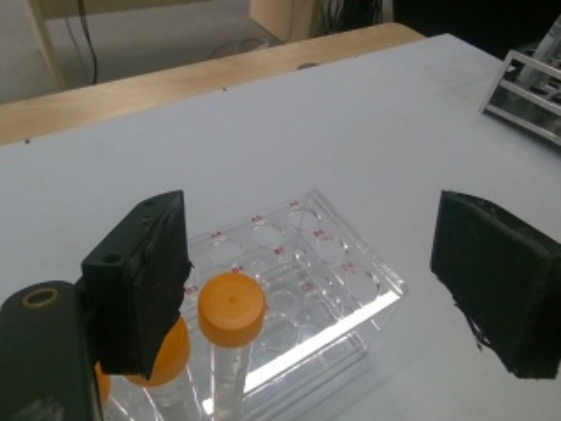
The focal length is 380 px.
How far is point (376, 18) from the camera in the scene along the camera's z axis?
1499 millimetres

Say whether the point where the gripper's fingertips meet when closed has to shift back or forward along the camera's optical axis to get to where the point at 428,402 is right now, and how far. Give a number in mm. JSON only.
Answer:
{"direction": "forward", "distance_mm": 108}

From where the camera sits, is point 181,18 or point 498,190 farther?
point 181,18

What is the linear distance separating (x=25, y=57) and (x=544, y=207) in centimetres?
210.4

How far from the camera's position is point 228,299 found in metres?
0.115

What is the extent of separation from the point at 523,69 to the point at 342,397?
39.3 centimetres

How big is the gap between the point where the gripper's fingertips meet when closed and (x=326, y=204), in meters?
0.107

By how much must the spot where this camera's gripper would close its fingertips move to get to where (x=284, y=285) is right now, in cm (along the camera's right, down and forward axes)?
(-0.5, 3.3, 7.0)

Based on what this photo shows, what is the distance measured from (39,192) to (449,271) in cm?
30.5

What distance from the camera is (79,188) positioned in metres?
0.300

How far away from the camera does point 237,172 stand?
13.09 inches

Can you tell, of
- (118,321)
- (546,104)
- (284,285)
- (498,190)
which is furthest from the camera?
(546,104)

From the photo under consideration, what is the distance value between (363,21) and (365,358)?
1542mm

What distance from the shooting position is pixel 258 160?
1.137 feet

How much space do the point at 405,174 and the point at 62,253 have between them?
291mm

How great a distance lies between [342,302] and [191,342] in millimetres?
71

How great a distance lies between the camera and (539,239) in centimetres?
7.5

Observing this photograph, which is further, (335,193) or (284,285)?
(335,193)

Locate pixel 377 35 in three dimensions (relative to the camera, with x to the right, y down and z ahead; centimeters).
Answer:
(15.6, -28.1, 61.4)

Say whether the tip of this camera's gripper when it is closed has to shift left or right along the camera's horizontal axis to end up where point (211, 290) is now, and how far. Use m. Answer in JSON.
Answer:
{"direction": "left", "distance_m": 0.029}

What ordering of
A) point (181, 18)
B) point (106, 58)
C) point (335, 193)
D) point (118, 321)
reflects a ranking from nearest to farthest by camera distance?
point (118, 321), point (335, 193), point (106, 58), point (181, 18)

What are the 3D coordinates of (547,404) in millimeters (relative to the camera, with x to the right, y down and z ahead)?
(157, 114, 226)

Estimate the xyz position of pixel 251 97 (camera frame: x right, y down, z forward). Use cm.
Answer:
(-3.2, -12.3, 41.5)

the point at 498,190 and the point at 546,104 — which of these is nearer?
the point at 498,190

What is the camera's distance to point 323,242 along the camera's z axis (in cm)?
20.0

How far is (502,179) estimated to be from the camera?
1.200 ft

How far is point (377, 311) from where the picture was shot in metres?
0.179
